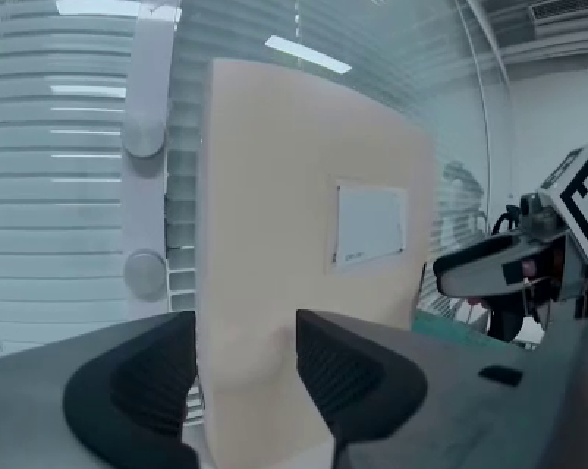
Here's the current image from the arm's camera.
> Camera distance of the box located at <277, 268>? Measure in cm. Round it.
12 cm
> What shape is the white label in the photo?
The white label is rectangular.
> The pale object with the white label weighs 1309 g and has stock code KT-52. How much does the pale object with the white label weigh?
1309 g
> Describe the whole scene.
A pale, flat-faced object with a white label stands upright by the dark gripper fingers in the foreground. Behind it are a glass partition and white window blinds, with ceiling lights reflected in the glass. Another piece of robotic equipment is visible on the right.
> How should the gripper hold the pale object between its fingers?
Gently but firmly, without crushing it.
